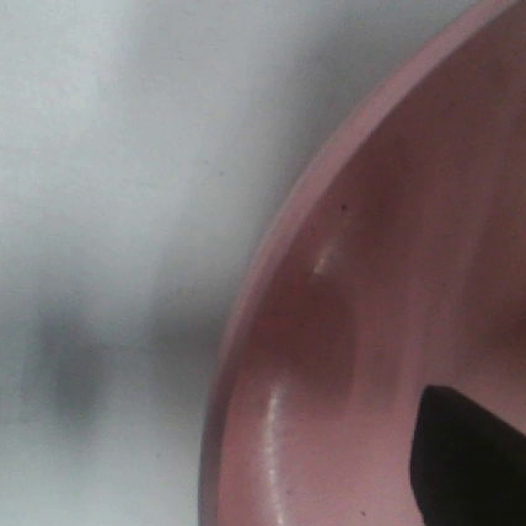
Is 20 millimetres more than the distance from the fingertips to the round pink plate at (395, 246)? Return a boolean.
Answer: False
